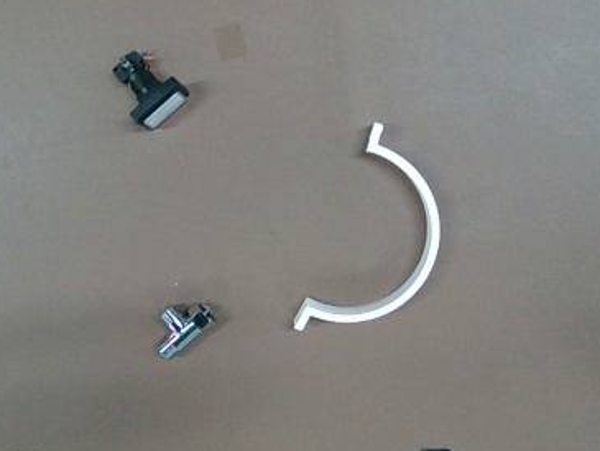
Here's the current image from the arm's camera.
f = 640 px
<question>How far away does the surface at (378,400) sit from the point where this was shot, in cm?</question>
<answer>58.9 centimeters.</answer>
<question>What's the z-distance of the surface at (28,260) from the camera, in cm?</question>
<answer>58.0 centimeters.</answer>
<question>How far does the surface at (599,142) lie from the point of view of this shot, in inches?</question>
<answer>22.2 inches.</answer>
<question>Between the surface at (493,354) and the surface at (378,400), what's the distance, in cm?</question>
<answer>11.2 centimeters.</answer>
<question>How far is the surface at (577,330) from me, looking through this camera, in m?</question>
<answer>0.581 meters.</answer>
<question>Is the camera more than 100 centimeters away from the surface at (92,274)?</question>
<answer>Nope.</answer>
